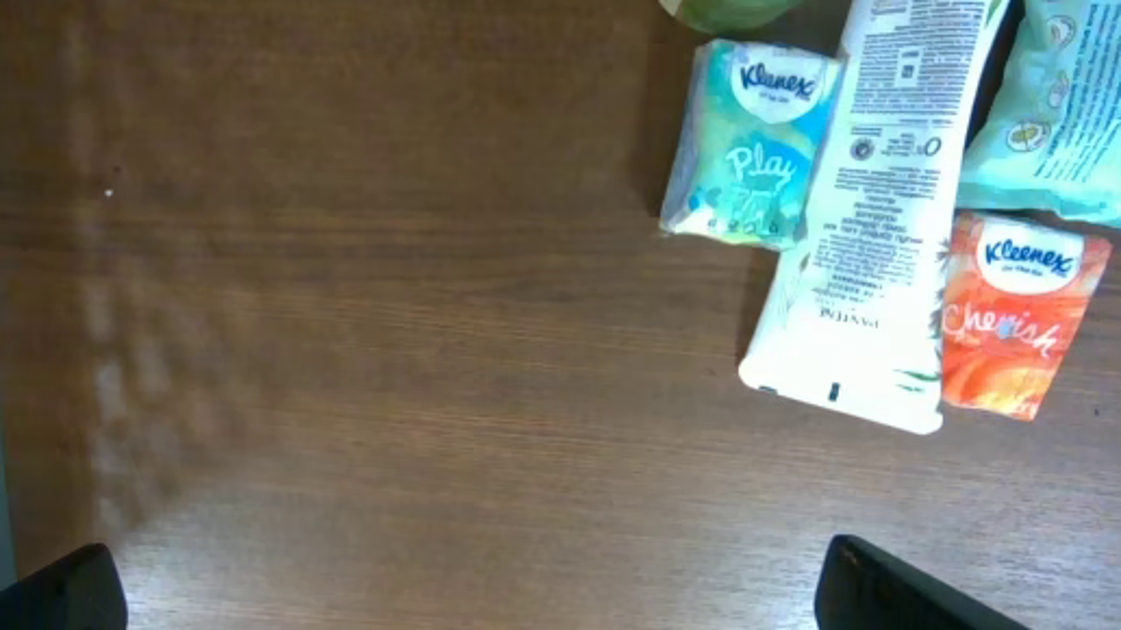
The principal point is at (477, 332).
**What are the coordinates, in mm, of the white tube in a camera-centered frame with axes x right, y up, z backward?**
(145, -9, -277)

